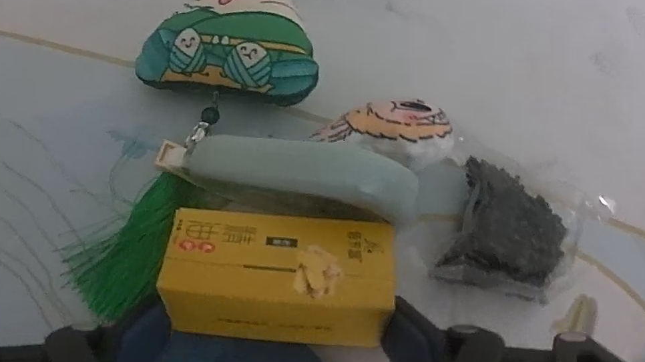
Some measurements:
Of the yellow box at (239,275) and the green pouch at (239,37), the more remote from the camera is the green pouch.
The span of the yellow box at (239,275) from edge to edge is 36 mm.
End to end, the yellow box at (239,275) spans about 63 mm.
